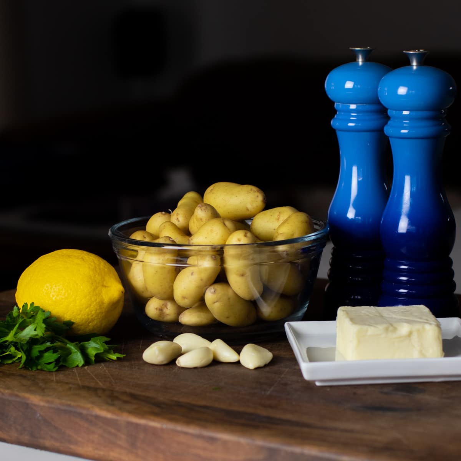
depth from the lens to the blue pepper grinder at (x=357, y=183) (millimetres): 862
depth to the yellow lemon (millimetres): 798
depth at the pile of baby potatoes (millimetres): 780
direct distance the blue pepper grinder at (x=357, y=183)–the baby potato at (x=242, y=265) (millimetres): 139
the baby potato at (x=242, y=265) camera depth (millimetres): 779
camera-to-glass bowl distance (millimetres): 780
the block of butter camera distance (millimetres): 727
